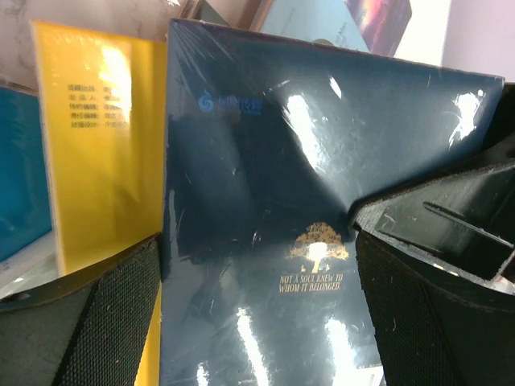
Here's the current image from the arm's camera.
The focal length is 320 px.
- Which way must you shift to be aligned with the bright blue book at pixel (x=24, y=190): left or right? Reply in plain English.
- Should be left.
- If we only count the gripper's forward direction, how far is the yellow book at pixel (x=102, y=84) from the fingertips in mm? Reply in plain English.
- It's 23 mm.
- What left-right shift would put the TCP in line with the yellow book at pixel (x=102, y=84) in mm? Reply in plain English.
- Approximately 56 mm to the left.
